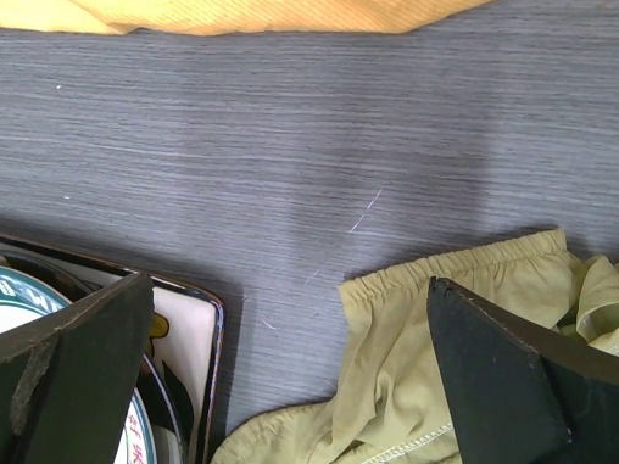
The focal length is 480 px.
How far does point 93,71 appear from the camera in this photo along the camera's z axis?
0.263 meters

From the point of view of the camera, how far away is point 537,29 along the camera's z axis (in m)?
0.206

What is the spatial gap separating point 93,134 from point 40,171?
1.75 inches

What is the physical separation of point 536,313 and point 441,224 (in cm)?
5.7

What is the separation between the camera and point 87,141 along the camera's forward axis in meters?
0.270

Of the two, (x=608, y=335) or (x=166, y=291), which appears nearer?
(x=608, y=335)

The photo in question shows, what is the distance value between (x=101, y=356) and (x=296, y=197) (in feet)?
0.483

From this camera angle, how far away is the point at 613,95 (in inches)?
7.99

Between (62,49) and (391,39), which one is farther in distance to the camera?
(62,49)

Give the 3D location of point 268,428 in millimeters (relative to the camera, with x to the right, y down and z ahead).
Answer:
(-22, 106, 258)

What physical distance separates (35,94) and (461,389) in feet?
0.916

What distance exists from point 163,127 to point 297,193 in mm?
83

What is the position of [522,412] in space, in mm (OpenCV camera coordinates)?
(39, 33, 89)

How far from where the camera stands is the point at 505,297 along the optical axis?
0.201 meters

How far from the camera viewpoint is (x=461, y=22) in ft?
0.699

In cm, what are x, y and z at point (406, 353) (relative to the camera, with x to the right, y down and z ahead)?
(4.0, 5.1, 20.1)

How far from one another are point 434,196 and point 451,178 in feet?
0.037

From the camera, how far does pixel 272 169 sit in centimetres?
24.5

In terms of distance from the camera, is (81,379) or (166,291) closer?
(81,379)

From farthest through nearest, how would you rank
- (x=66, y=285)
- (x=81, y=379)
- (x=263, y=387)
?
(x=263, y=387)
(x=66, y=285)
(x=81, y=379)

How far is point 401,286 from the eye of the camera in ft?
0.724

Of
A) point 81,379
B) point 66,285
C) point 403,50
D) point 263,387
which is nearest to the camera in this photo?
point 81,379

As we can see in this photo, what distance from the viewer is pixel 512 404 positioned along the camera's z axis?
93 mm
